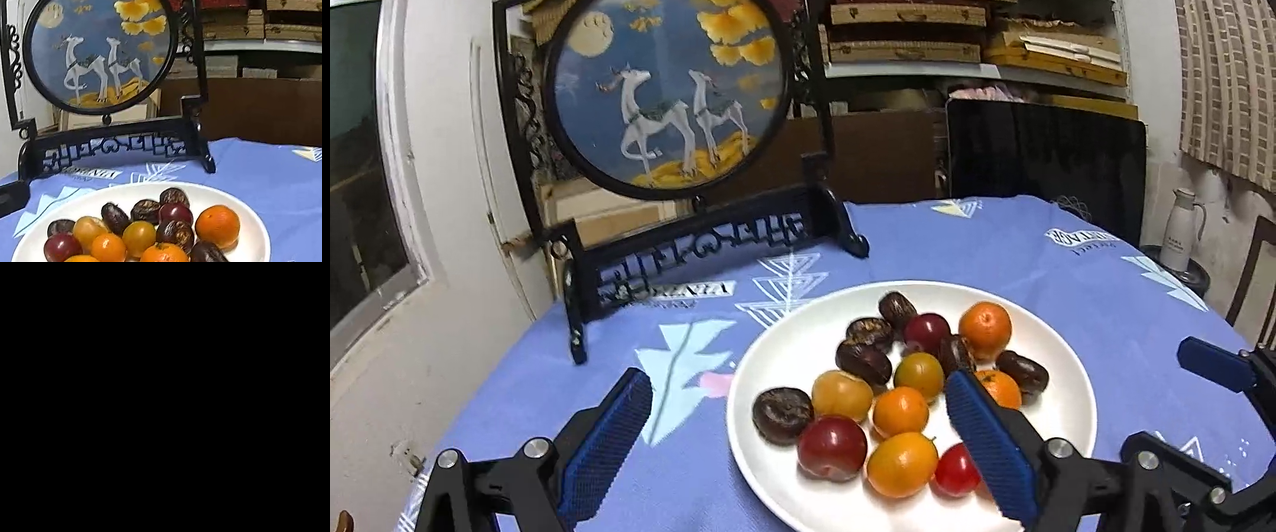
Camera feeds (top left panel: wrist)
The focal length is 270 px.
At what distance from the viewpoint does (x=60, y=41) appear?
494mm

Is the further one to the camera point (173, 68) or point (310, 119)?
point (173, 68)

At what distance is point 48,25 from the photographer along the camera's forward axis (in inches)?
19.08

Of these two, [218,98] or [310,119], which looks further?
[218,98]

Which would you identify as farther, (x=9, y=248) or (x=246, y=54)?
(x=246, y=54)

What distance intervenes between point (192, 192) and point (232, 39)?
3.226 feet

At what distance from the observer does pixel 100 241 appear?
0.762ft

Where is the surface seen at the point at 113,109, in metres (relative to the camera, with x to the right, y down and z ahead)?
(-0.090, -0.043, 0.526)

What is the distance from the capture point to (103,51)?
0.505 metres

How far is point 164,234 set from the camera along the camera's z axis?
0.241 metres

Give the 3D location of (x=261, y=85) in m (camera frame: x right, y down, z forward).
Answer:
(0.420, -0.205, 1.107)

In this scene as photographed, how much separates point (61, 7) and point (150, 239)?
0.464 metres

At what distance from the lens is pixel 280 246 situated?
25.2cm

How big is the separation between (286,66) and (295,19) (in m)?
0.227

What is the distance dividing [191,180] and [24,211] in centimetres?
28.7

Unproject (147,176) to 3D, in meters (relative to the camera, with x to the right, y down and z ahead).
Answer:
(-0.024, 0.082, 0.496)

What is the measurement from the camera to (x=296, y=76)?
1100 mm

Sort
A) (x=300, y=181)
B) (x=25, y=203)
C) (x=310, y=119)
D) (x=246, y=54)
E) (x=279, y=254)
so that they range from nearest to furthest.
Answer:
(x=25, y=203)
(x=279, y=254)
(x=300, y=181)
(x=310, y=119)
(x=246, y=54)

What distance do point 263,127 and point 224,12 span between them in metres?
0.540

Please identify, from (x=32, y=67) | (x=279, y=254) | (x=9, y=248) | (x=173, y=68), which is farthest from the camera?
(x=173, y=68)

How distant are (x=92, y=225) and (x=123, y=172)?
272 mm

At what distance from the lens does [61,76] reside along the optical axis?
1.662 ft

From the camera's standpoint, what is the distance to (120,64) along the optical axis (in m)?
0.512
